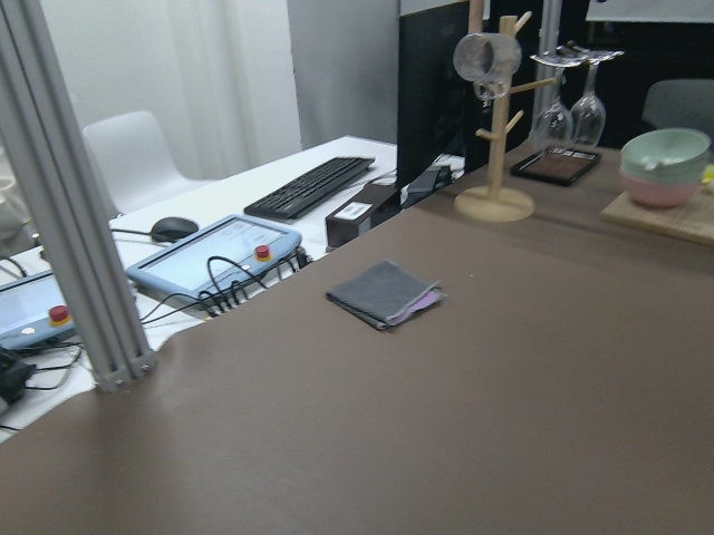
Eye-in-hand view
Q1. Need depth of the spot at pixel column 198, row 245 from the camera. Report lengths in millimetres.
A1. 1009

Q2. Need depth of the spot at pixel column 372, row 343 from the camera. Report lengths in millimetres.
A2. 641

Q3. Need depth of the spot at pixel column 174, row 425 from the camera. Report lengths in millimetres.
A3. 549

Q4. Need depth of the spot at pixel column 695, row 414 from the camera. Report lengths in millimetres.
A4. 522

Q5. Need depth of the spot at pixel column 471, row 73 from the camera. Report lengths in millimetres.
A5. 811

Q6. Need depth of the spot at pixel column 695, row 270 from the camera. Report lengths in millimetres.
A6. 734

